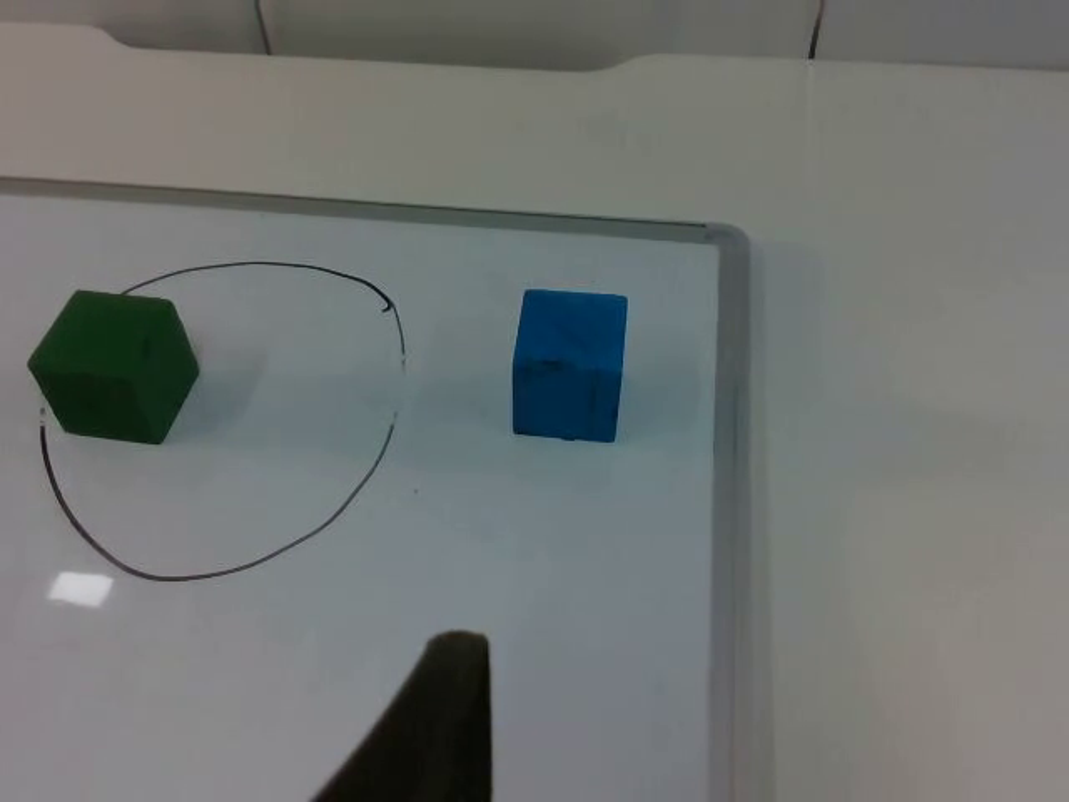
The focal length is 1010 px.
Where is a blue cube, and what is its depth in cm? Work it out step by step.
Pixel: (570, 341)
Edges: (562, 438), (573, 293)
Size in pixels = √((573 − 562)² + (438 − 293)²) = 145 px
Real size ≈ 6.8 cm
Depth = focal length × real size / size in pixels = 1010 × 6.8 / 145 = 47.4 cm
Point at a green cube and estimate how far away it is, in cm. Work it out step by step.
Pixel: (112, 366)
Edges: (105, 436), (121, 295)
Size in pixels = √((121 − 105)² + (436 − 295)²) = 142 px
Real size ≈ 6.6 cm
Depth = focal length × real size / size in pixels = 1010 × 6.6 / 142 = 46.9 cm
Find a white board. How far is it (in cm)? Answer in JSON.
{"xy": [236, 685], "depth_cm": 40.3}
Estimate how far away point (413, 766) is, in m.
0.09
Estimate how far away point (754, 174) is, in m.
0.62
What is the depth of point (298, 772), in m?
0.38
